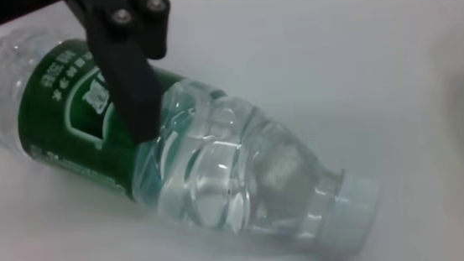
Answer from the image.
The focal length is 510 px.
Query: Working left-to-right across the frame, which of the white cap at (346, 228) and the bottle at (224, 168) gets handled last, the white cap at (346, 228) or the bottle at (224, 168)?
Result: The white cap
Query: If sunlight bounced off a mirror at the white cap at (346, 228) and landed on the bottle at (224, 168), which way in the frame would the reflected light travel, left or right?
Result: Left
